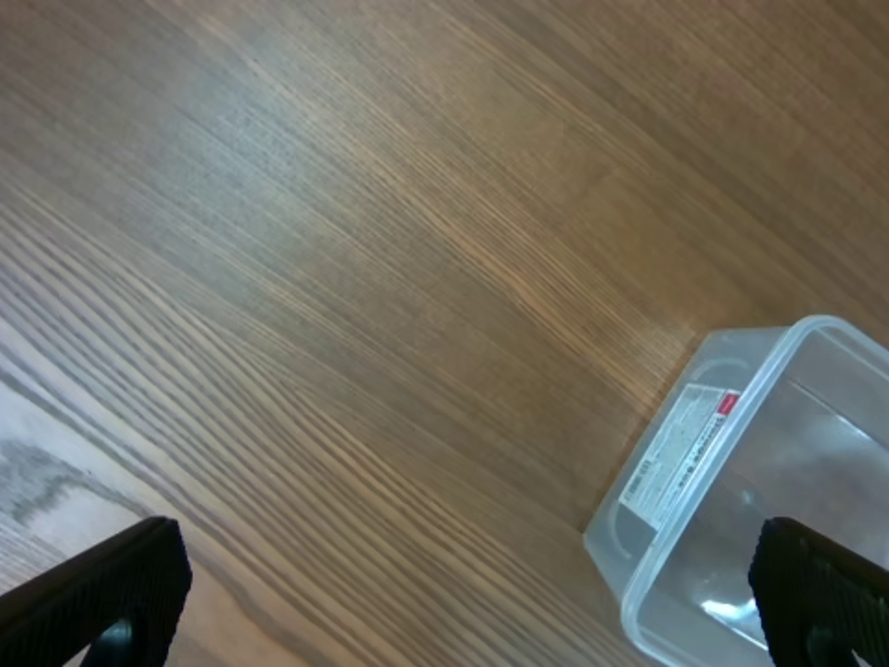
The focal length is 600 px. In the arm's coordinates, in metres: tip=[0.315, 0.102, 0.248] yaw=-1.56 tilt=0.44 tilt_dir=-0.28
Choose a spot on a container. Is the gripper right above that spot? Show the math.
Container: at (804, 432)
Spot straight below the gripper: (415, 377)
Gap right in the picture ≈ 0.256 m
Gap up in the picture ≈ -0.037 m
Picture right, in the arm's axes = (cos(yaw), sin(yaw)) = (cos(-1.56), sin(-1.56)) = (0.011, -1.000)
Picture up, in the arm's axes = (-sin(yaw), cos(yaw)) = (1.000, 0.011)
Move = gap right · picture right + gap up · picture up = 0.256 · (0.011, -1.000) + (-0.037) · (1.000, 0.011) = (-0.034, -0.256) m
Goal = tip + move = (0.315, 0.102) + (-0.034, -0.256) = (0.281, -0.154) m
Length of the move = √((-0.034)² + (-0.256)²) = 0.258 m
Lined up (within 0.02 m)? 0.258 ≥ 0.02, so no
